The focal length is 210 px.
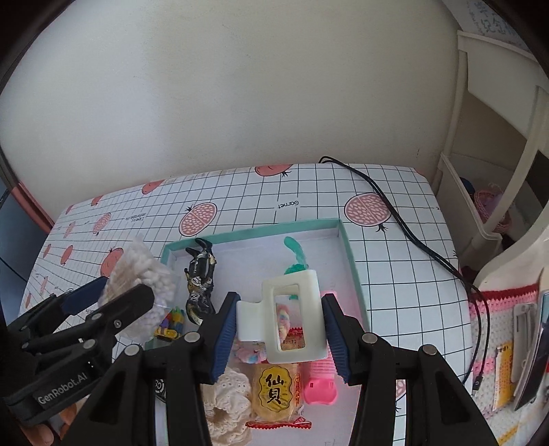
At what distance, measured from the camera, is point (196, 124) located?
1.255 ft

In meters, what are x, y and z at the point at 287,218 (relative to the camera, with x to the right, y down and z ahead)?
(0.012, -0.033, 0.290)

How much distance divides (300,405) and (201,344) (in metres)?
0.129

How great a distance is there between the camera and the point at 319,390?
13.8 cm

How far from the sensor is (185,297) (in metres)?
0.241

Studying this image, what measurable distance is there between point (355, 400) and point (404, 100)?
1.517ft

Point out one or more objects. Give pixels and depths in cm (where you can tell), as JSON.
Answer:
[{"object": "black cable", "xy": [412, 237]}, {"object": "crocheted mat", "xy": [497, 343]}, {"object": "yellow snack pack", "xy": [275, 387], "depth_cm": 14.7}, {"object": "teal clip", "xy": [294, 254]}, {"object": "cream scrunchie", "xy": [226, 404], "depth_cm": 13.0}, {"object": "pink roller", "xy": [321, 377], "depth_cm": 14.6}]

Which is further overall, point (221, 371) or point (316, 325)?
point (316, 325)

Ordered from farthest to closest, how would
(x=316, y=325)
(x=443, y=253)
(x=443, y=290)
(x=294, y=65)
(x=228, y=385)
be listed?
(x=294, y=65), (x=443, y=253), (x=443, y=290), (x=228, y=385), (x=316, y=325)

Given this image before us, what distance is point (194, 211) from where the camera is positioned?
0.334 m

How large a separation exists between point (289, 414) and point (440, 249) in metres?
0.257

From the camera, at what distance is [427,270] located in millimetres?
208

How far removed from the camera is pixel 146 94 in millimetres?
315

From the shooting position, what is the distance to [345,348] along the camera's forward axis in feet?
0.240

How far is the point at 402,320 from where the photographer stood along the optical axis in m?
0.184

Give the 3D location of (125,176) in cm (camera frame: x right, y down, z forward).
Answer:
(-48.1, -20.8, 51.3)

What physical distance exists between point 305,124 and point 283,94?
0.247 feet

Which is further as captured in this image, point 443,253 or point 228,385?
point 443,253
